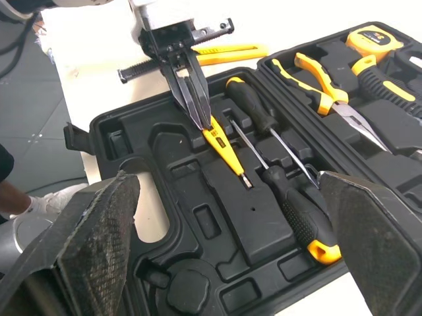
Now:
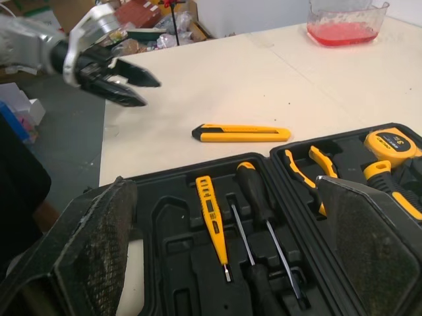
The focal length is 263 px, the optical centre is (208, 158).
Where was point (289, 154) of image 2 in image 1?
[277, 63]
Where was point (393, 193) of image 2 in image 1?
[385, 83]
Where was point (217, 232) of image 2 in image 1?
[223, 146]
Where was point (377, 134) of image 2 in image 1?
[358, 33]
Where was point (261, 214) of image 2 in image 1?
[263, 123]
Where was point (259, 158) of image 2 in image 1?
[247, 71]
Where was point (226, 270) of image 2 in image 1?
[244, 178]
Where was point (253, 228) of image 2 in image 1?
[256, 138]
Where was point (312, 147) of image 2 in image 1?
[297, 53]
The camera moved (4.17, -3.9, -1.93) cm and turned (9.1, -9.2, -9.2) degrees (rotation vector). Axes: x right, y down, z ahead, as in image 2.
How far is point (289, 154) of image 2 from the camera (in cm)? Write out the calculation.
Match in image 1: (277, 63)
Lens distortion: small
With the camera's turn undone = (277, 63) rotated by (-9.1, 9.2, 9.2) degrees = (332, 119)
Disparity in x = 332 - 289 = 43 px
Pixels from centre = 332 - 208 = 124 px
Depth = (focal length · move right - pixels from centre · move ahead) / disparity = (263 · 4.17 - 124 · (-1.93)) / 43 = (1096.71 - (-239.32)) / 43 = 1336.03 / 43 = 31.1 cm
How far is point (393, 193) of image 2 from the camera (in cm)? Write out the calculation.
Match in image 1: (385, 83)
Lens distortion: too large to triangulate
Depth by eye ≈ 25.2 cm
